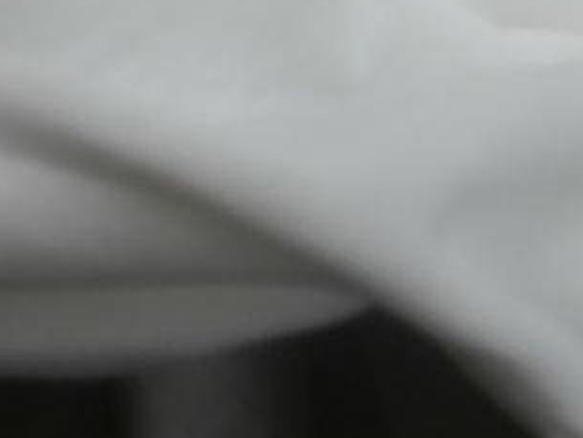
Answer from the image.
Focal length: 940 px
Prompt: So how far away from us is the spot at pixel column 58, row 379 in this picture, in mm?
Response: Approx. 90 mm

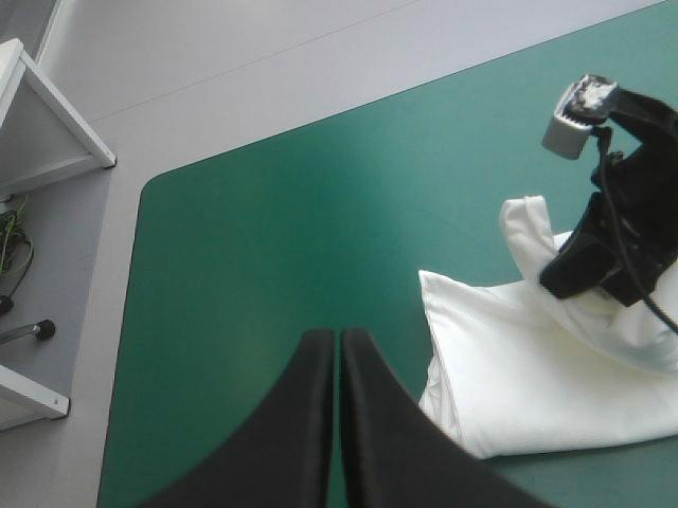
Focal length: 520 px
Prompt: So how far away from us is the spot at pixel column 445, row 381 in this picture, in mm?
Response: Approx. 472 mm

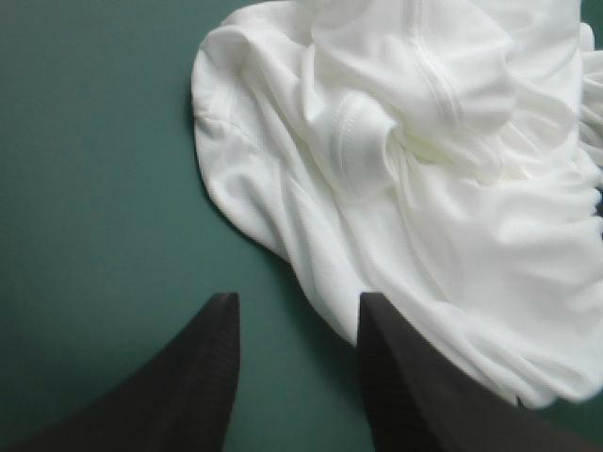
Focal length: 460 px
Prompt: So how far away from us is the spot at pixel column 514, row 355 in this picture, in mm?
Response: Approx. 211 mm

